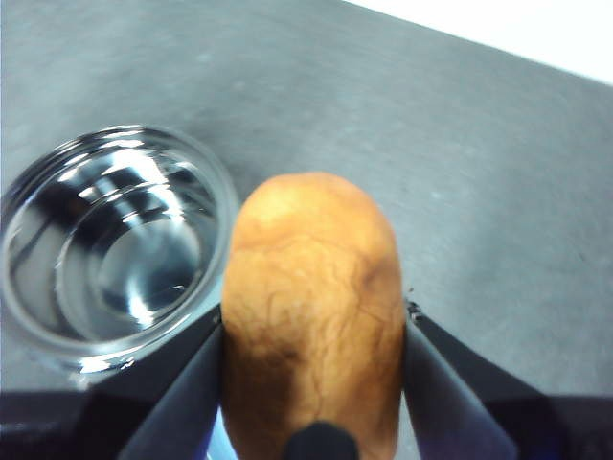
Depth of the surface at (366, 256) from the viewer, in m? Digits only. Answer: 0.10
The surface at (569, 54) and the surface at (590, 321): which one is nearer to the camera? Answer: surface at (590, 321)
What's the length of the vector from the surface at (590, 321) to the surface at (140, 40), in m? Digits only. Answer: 0.72
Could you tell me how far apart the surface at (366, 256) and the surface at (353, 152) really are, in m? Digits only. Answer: 0.49
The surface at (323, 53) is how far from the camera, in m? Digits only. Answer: 0.65
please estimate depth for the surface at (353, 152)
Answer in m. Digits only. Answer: 0.58
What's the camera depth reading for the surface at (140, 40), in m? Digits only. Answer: 0.67
